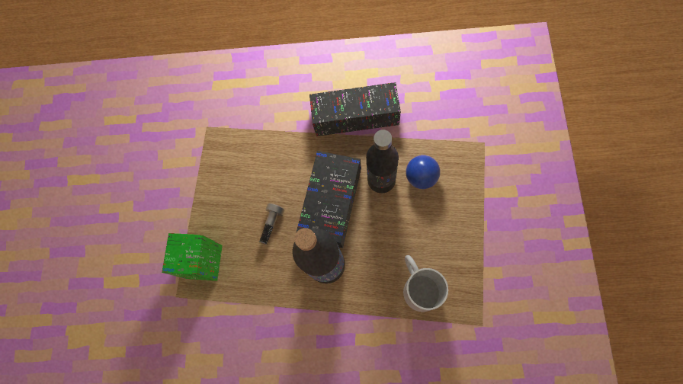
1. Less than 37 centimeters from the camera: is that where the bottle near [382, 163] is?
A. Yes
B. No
B. No
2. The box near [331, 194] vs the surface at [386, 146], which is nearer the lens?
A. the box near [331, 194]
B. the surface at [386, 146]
B. the surface at [386, 146]
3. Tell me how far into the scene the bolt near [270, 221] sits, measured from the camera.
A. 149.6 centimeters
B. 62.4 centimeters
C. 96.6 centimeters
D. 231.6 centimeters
C. 96.6 centimeters
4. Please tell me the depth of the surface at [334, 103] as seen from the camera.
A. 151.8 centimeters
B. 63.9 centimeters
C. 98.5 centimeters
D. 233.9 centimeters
C. 98.5 centimeters
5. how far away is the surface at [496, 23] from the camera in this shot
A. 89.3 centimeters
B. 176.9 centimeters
B. 176.9 centimeters
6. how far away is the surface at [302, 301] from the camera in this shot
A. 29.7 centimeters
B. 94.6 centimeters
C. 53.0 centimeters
B. 94.6 centimeters
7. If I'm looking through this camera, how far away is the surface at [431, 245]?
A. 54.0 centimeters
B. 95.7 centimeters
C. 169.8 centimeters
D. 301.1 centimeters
B. 95.7 centimeters
